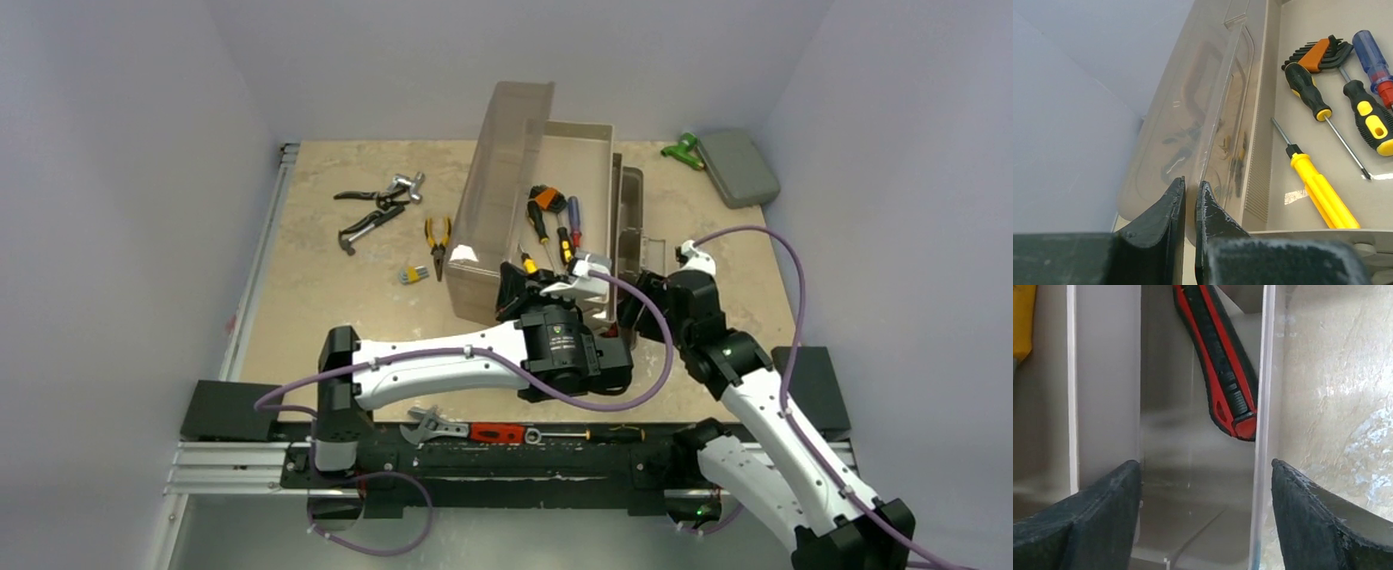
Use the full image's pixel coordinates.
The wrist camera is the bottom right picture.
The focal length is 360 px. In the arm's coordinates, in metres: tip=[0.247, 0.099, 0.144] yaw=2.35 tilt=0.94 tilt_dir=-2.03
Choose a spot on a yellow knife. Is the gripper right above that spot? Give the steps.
Yellow knife: at (1018, 288)
Where the gripper would land: (1279, 451)
Gap right in the picture ≈ -0.090 m
Gap up in the picture ≈ 0.084 m
Picture right, in the arm's axes = (cos(yaw), sin(yaw)) = (cos(2.35), sin(2.35)) = (-0.703, 0.711)
Picture up, in the arm's axes = (-sin(yaw), cos(yaw)) = (-0.711, -0.703)
Move = gap right * picture right + gap up * picture up = -0.090 * (-0.703, 0.711) + 0.084 * (-0.711, -0.703) = (0.004, -0.123) m
New position = tip + move = (0.247, 0.099) + (0.004, -0.123) = (0.251, -0.024) m
Length of the move = sqrt(0.004^2 + (-0.123)^2) = 0.123 m
Lined up (within 0.02 m)? 0.123 >= 0.02, so no
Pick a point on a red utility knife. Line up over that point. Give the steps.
Red utility knife: at (1221, 353)
Where the gripper would land: (1279, 451)
Gap right in the picture ≈ -0.034 m
Gap up in the picture ≈ 0.070 m
Picture right, in the arm's axes = (cos(yaw), sin(yaw)) = (cos(2.35), sin(2.35)) = (-0.703, 0.711)
Picture up, in the arm's axes = (-sin(yaw), cos(yaw)) = (-0.711, -0.703)
Move = gap right * picture right + gap up * picture up = -0.034 * (-0.703, 0.711) + 0.070 * (-0.711, -0.703) = (-0.026, -0.073) m
New position = tip + move = (0.247, 0.099) + (-0.026, -0.073) = (0.221, 0.026) m
Length of the move = sqrt((-0.026)^2 + (-0.073)^2) = 0.077 m
Lined up before moving (within 0.02 m)? 0.077 >= 0.02, so no
